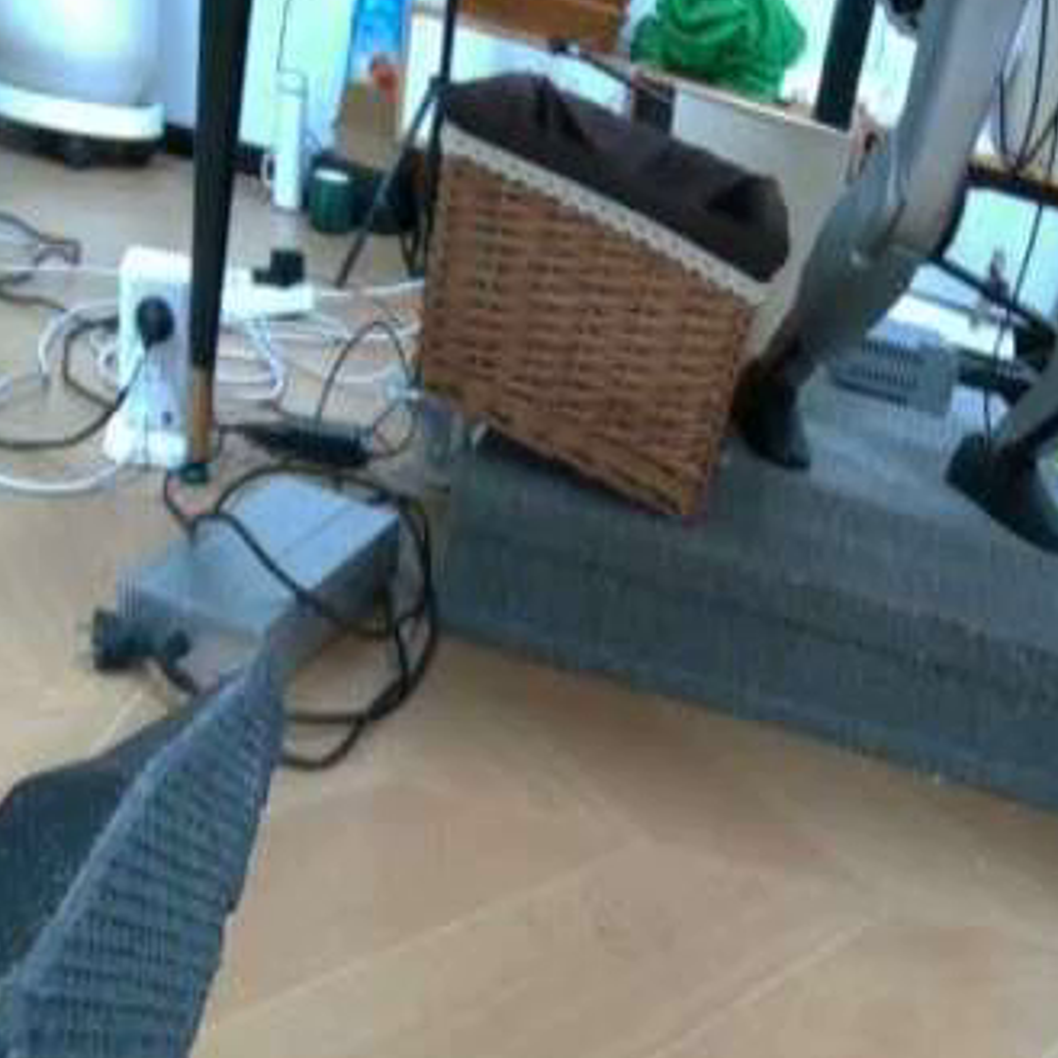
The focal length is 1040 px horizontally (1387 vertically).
What size is the wicker basket at 583,329 along its longest edge in centimeters? Tell me briefly.
Maybe 28.6 cm.
distance from camera to the wicker basket at 583,329 in centimeters? Tell me briefly.
I'd say 93.6 cm.
